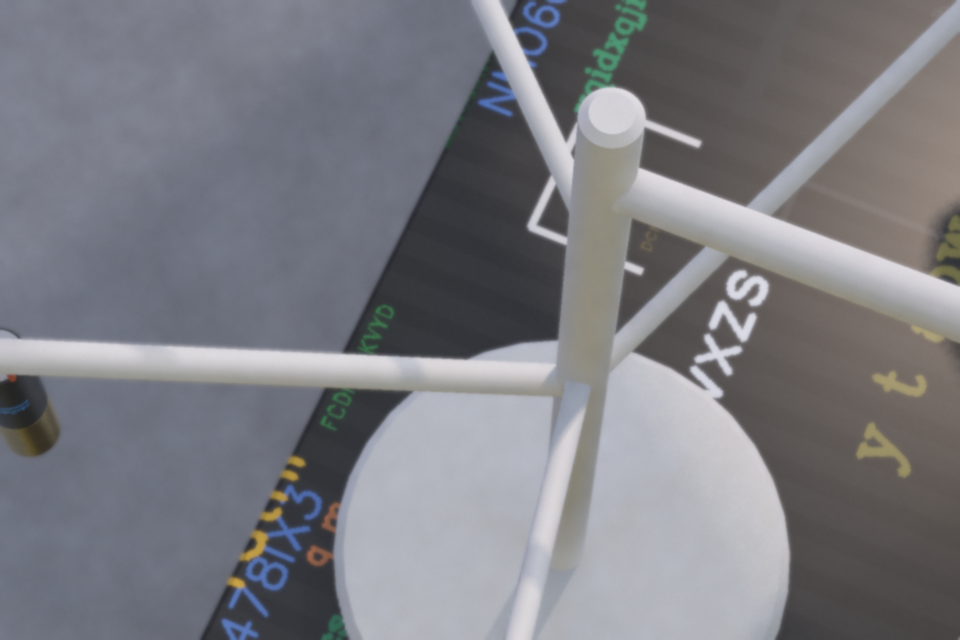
Comparing how far the battery at (x=26, y=412) and the point at (x=297, y=261) are from the camera, the farther is the point at (x=297, y=261).
Straight-line distance, the point at (x=362, y=593) to the battery at (x=26, y=412): 171 millimetres.
Measured from the camera, the closer of the point at (x=714, y=501) and the point at (x=404, y=359) is the point at (x=404, y=359).
The distance between the lens and the point at (x=362, y=593) is 721 millimetres.
